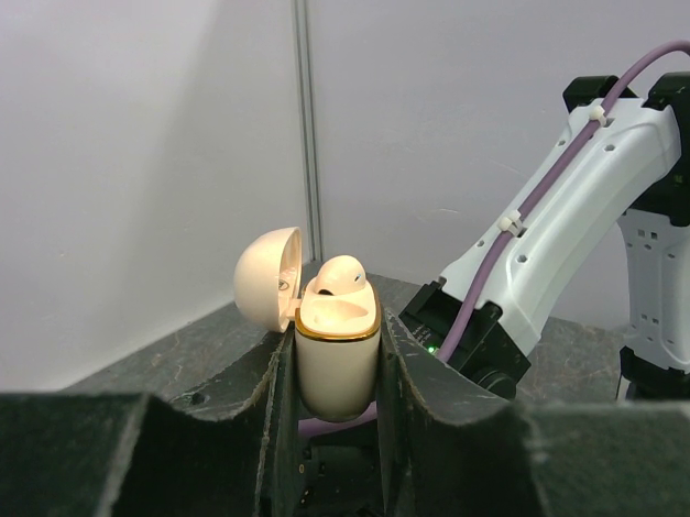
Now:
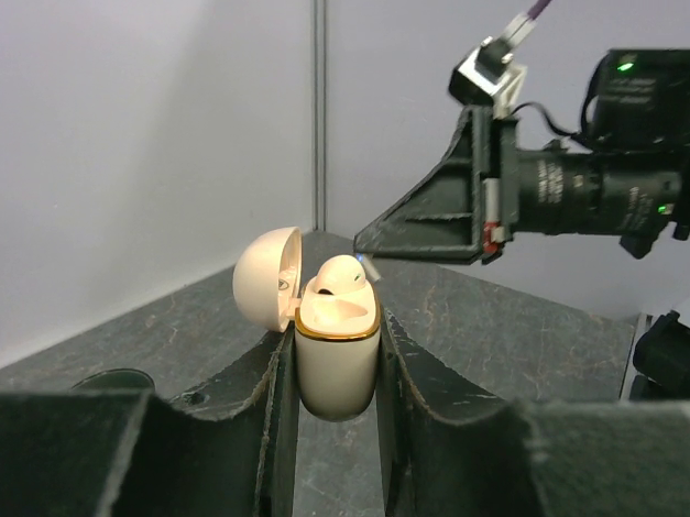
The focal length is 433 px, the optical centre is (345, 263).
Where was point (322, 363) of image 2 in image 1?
moved
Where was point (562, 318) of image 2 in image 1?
[556, 331]
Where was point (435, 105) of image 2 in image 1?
[415, 135]
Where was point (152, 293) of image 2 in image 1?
[156, 332]
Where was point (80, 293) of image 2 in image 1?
[87, 336]
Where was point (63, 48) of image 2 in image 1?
[66, 110]
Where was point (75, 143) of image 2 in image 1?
[79, 195]
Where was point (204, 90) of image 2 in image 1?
[198, 137]
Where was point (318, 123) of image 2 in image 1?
[309, 159]
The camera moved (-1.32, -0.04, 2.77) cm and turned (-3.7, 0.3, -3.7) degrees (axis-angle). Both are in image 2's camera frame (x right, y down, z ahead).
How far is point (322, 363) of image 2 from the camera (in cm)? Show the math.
Match in image 1: it moved, so can't triangulate
Depth ≈ 10.6 cm
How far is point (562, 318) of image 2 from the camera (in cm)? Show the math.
Match in image 1: (556, 331)
Lens distortion: small
Without the rotation = (556, 331) rotated by (3.7, -0.3, 3.7) degrees = (547, 316)
Parallax in x = 547 - 562 = -15 px
Pixels from centre = 547 - 345 = 202 px
Depth = (focal length · move right - pixels from centre · move ahead) / parallax = (433 · (-1.32) - 202 · 2.77) / (-15) = (-571.56 - 559.54) / (-15) = -1131.1 / (-15) = 75.4 cm
